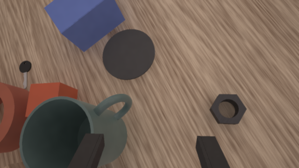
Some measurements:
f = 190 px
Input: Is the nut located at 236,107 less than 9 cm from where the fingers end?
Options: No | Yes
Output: No
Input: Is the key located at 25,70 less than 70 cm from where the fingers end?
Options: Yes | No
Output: Yes
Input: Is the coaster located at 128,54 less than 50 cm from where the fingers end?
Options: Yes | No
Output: Yes
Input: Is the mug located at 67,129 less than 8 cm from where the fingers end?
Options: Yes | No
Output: No
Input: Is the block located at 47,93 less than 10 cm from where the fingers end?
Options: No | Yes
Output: No
